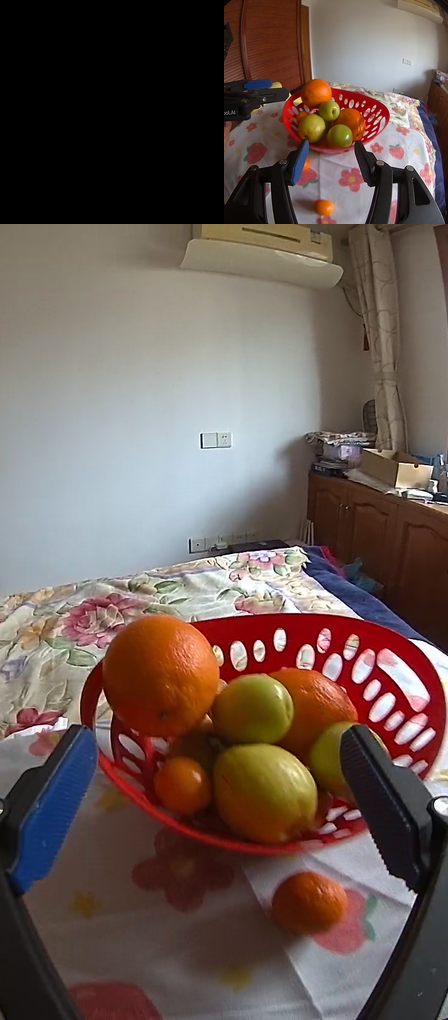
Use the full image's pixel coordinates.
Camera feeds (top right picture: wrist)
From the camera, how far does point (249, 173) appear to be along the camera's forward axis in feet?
0.159

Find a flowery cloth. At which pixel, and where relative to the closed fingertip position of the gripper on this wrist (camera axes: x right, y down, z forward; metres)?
(403, 165), offset (0.172, 0.090, 0.070)

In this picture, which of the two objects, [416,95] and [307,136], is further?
[416,95]

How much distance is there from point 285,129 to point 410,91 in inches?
83.68

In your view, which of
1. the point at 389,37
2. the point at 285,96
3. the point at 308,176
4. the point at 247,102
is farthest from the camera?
the point at 389,37

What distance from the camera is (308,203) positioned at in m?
0.137

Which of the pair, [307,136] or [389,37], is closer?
[307,136]

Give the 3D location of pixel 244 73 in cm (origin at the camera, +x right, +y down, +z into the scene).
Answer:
(-73.5, -31.9, 58.1)

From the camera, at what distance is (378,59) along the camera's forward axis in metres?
1.643

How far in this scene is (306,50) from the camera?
1.858 metres

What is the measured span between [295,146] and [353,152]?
5.84 inches

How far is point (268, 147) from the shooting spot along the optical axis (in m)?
0.240

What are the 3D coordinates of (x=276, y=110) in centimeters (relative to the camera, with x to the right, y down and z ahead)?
(-24.5, -0.5, 39.5)

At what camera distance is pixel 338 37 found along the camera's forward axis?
1674mm

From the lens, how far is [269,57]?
2.418ft

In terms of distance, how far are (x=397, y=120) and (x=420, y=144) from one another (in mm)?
584

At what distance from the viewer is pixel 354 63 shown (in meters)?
1.865

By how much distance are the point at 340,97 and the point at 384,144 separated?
0.658 ft
